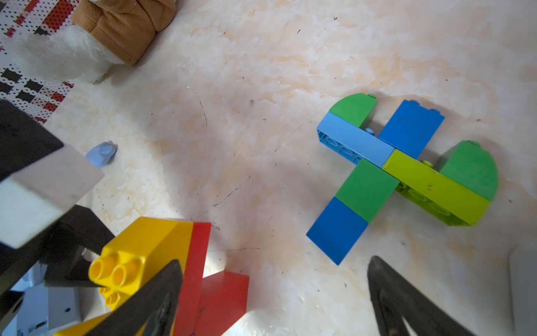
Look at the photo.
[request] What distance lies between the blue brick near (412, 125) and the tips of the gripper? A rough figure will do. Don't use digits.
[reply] Fifteen centimetres.
